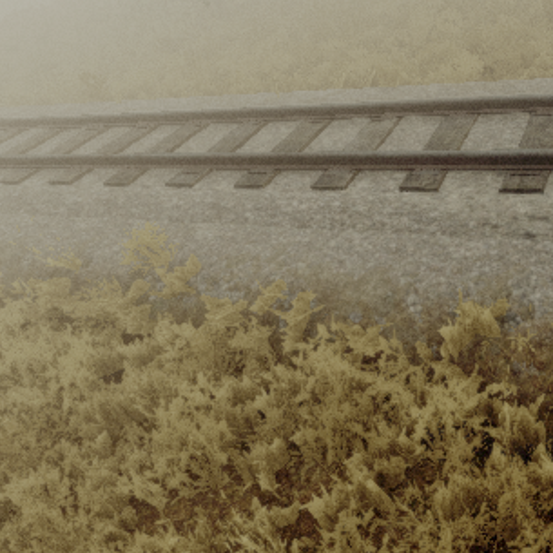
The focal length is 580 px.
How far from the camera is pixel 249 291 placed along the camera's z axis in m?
5.86

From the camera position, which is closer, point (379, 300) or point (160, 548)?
point (160, 548)

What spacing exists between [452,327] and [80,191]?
5943 millimetres

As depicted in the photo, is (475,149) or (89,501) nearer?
(89,501)

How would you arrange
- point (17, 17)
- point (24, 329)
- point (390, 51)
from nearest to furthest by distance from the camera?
1. point (24, 329)
2. point (390, 51)
3. point (17, 17)

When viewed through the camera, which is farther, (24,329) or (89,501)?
(24,329)

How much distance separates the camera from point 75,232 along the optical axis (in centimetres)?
782

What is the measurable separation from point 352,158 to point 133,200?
297 centimetres

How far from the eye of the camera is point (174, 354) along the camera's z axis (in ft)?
18.1

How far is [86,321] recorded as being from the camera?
249 inches

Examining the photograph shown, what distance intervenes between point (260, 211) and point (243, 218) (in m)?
0.21

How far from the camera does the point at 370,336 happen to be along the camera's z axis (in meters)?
4.85

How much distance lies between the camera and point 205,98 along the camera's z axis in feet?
37.6

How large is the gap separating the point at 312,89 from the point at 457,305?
7154 millimetres

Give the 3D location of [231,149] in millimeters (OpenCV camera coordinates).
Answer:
(-562, -1757, 8273)

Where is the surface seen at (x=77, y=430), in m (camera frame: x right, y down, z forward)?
(-1.73, 1.39, 5.61)

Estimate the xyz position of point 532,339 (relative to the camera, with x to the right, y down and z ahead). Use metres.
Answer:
(2.03, 0.50, 4.32)

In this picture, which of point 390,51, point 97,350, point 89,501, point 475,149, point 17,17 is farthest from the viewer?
point 17,17

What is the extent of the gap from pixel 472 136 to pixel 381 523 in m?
4.77

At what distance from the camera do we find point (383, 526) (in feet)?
12.7

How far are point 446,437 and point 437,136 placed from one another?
4.10 m

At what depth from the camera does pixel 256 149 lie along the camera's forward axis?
8.18m

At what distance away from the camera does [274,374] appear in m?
5.07
